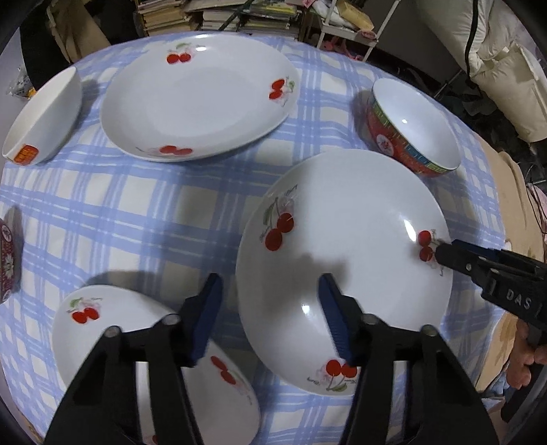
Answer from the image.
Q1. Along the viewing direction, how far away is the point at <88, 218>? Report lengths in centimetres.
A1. 13 cm.

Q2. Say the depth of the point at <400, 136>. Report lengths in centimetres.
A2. 13 cm.

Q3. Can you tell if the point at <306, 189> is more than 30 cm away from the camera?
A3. No.

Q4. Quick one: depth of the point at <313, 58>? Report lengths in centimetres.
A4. 20 cm.

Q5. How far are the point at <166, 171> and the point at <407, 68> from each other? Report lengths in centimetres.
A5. 131 cm.

